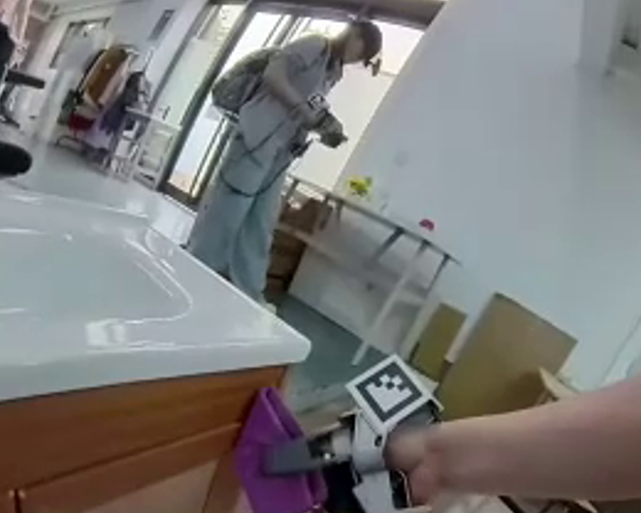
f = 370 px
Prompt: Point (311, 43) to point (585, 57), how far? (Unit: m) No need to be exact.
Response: 1.9

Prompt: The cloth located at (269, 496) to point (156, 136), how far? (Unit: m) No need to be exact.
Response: 5.6

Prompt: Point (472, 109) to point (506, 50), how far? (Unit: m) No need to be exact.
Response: 0.6

